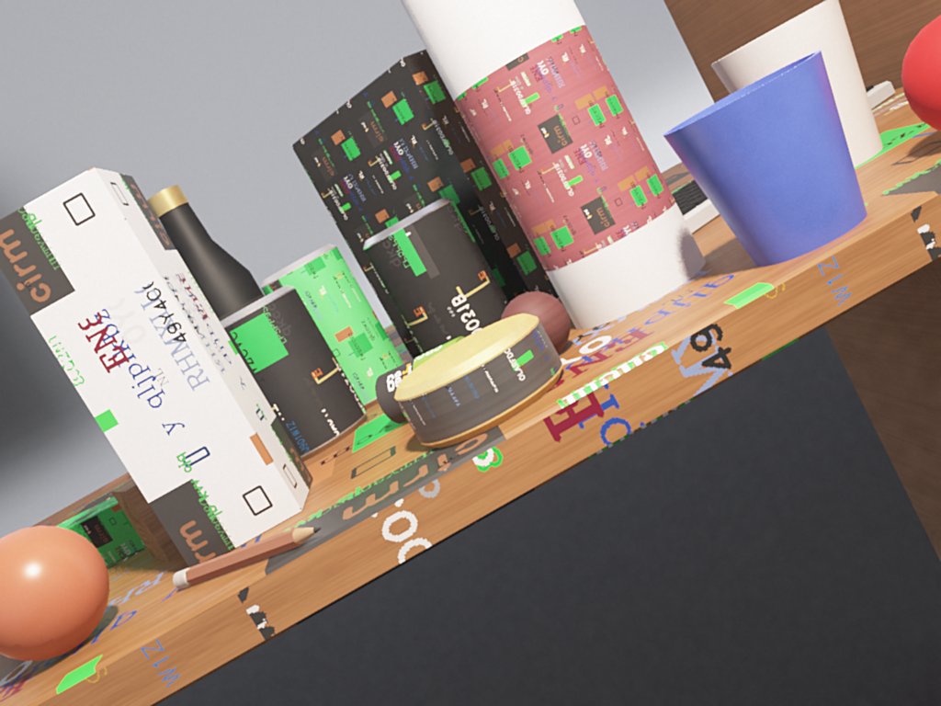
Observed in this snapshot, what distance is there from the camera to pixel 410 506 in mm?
434

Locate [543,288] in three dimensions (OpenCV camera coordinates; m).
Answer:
(0.056, -0.050, 0.730)

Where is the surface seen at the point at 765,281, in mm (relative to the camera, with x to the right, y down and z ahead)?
(139, -34, 448)

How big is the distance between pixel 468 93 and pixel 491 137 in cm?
2.8

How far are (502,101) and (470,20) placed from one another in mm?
46

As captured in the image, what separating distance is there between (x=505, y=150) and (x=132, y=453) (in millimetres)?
262

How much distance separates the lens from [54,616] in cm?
45.9

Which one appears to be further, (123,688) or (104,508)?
(104,508)

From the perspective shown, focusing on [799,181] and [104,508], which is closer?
[799,181]

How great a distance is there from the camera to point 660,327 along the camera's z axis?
0.473 meters

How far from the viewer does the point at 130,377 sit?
491 millimetres

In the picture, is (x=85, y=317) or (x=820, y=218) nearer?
(x=820, y=218)

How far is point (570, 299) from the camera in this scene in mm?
565

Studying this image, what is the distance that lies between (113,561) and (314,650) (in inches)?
94.51

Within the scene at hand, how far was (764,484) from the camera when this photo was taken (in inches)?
93.50

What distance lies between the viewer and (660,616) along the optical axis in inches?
80.53

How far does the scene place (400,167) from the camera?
0.743 m

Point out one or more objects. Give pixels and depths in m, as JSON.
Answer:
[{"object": "ball", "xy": [49, 592], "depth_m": 0.458}, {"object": "pencil", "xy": [243, 556], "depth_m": 0.454}]
